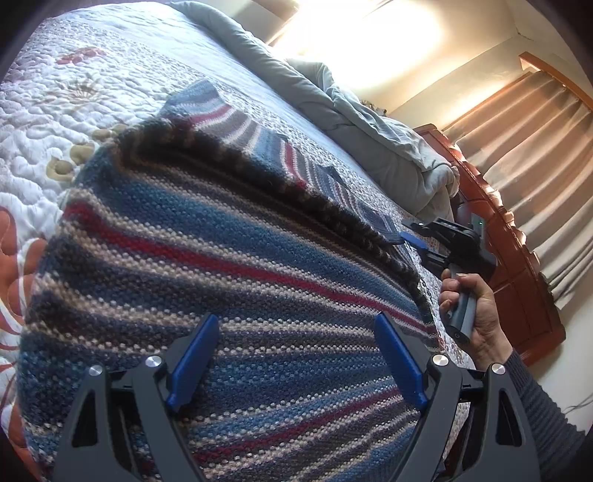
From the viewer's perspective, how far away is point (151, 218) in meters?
0.109

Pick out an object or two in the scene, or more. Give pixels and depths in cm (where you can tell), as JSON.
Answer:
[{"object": "striped knit sweater", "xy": [208, 260], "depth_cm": 12.6}, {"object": "grey duvet", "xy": [371, 122], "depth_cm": 74.9}, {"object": "dark ribbed sleeve", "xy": [545, 404]}]

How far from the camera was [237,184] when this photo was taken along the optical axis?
0.599 feet

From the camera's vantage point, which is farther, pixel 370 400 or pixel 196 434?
pixel 370 400

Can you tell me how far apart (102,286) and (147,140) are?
10.8 centimetres

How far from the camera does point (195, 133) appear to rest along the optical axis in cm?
14.7

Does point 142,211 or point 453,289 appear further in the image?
point 453,289

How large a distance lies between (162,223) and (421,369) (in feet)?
0.479

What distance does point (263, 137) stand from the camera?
0.256 m

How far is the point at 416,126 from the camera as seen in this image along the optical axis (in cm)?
156.8

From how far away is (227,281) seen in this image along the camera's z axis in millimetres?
129

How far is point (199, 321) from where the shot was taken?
0.097m

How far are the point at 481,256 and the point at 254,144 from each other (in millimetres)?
343

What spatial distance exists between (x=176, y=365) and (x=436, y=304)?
2.157 feet

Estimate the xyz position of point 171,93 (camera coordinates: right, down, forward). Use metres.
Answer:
(-0.170, -0.216, 0.217)

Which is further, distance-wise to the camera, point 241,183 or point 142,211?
point 241,183

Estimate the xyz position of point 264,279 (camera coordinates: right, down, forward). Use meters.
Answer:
(-0.021, 0.019, 0.152)

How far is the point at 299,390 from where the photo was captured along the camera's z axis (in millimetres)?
121
